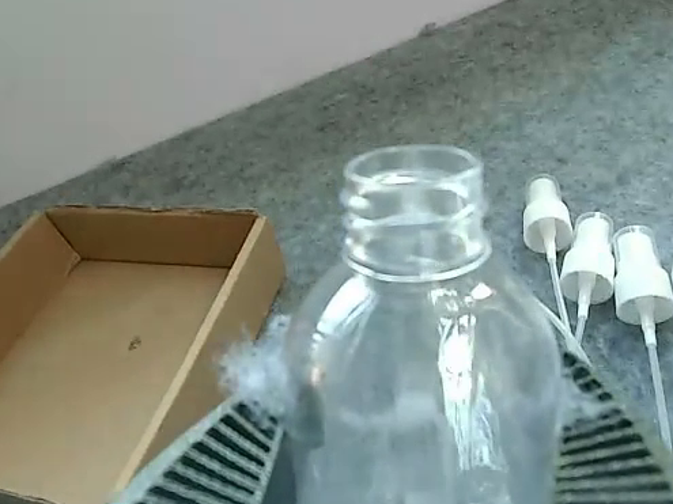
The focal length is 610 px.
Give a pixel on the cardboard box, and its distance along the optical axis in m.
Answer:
(91,343), 0.329 m

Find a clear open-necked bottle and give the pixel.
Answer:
(423, 343)

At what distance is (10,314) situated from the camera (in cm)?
33.9

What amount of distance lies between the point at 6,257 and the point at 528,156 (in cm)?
29.5

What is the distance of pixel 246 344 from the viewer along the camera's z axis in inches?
11.57

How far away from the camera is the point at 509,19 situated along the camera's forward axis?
47.0 cm

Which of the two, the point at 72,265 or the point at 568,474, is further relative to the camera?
the point at 72,265

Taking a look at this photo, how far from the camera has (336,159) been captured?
39.7cm

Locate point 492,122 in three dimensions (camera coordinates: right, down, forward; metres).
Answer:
(0.098, -0.081, 0.386)

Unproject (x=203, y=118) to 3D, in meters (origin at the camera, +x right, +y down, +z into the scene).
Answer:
(-0.100, -0.100, 0.467)

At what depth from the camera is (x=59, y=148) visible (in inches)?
17.49

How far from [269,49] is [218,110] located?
0.194ft

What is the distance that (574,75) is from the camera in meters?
0.400

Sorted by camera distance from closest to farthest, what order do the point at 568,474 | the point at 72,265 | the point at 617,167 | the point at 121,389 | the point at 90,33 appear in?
the point at 568,474, the point at 121,389, the point at 617,167, the point at 72,265, the point at 90,33

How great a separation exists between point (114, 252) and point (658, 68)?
0.351 meters

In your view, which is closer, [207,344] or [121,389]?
[207,344]

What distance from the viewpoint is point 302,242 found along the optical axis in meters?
0.349

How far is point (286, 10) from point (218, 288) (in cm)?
22.1

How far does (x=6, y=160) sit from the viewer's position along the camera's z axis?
0.437m
